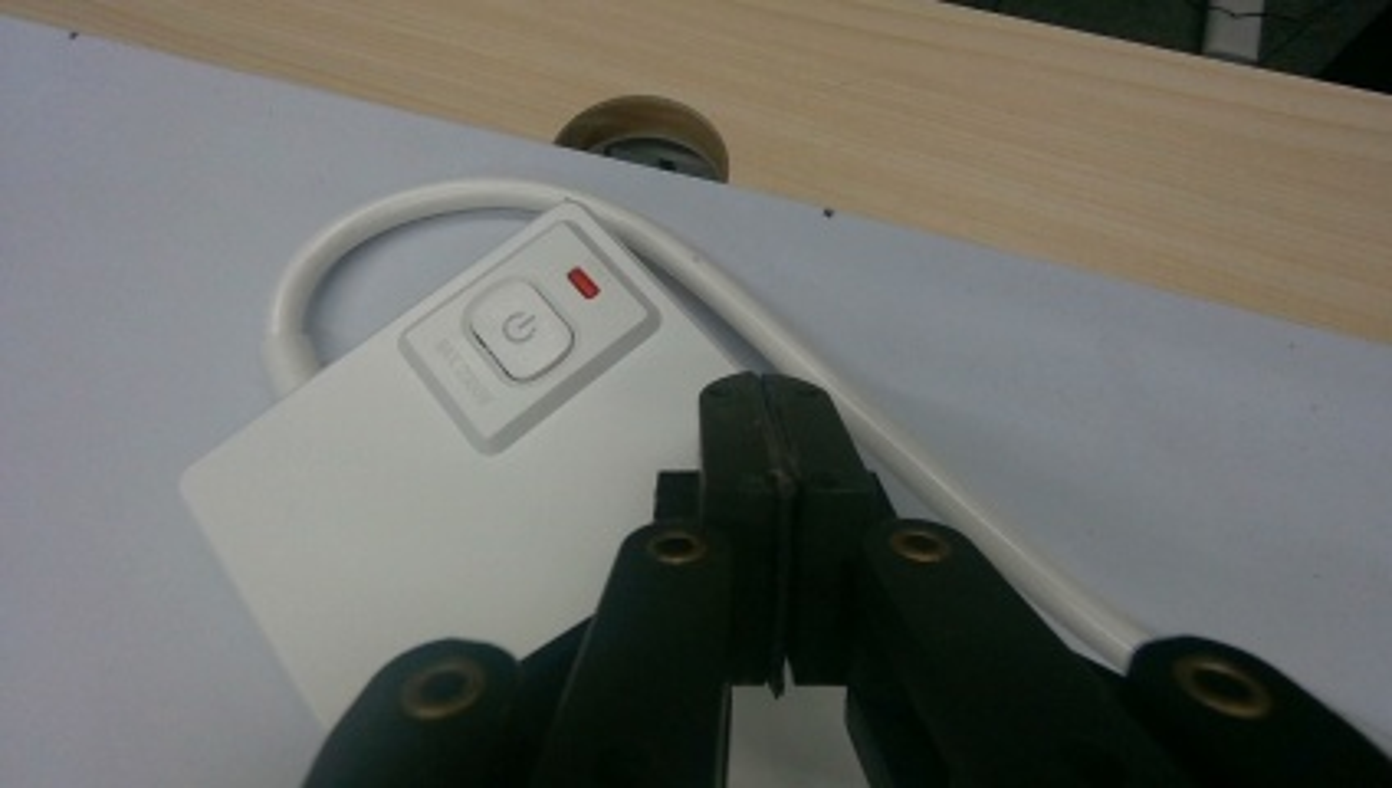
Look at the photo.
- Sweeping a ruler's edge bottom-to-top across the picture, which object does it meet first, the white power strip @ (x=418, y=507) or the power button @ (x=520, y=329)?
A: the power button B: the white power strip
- B
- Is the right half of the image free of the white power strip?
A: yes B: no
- A
